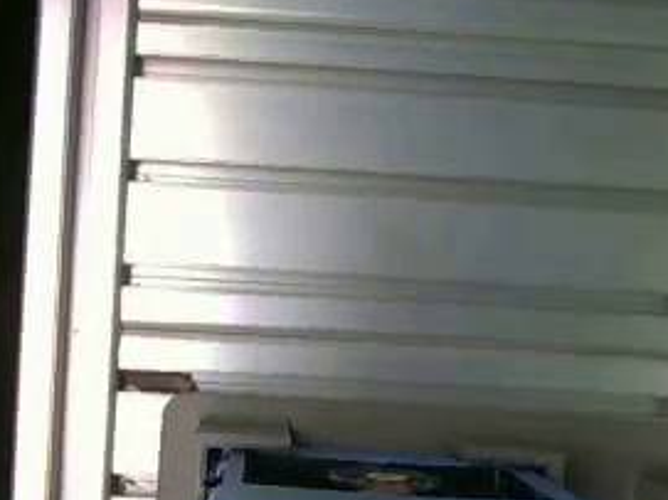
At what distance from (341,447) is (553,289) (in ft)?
0.333

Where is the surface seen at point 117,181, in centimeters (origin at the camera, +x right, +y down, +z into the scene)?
(-8.2, -2.6, 36.9)

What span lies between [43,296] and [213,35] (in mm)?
118

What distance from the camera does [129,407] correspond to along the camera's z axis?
36.5 cm

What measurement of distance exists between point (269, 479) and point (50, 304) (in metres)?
0.117

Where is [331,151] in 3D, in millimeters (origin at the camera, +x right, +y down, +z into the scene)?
(-1, -37, 376)

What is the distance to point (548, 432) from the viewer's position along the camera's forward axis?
37.1cm

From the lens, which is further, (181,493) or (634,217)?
(634,217)

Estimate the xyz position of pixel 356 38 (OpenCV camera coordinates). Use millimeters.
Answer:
(8, -81, 379)

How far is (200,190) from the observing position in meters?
0.371

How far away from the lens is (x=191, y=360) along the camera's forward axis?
367 millimetres

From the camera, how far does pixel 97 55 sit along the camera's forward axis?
376 mm

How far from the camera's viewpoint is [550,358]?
0.377 metres

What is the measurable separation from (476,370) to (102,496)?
15.0 centimetres

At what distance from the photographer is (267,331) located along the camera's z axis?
0.370m

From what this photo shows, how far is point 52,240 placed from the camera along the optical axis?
1.198 feet

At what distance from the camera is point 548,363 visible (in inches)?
14.82

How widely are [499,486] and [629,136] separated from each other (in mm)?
149

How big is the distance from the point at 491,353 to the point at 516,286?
0.027m

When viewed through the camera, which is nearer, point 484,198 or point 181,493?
point 181,493
